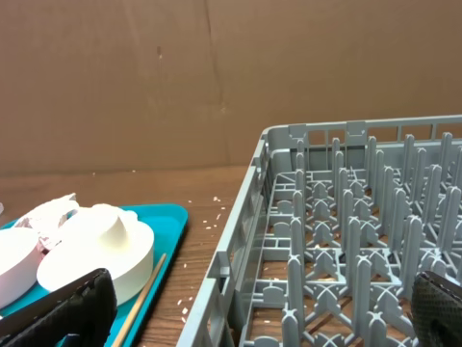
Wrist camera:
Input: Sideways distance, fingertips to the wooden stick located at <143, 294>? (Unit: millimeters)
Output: 132 mm to the left.
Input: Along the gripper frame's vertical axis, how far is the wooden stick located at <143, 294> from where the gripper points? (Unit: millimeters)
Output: 194 mm down.
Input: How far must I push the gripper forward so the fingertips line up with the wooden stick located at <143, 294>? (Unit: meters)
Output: 0.184 m.
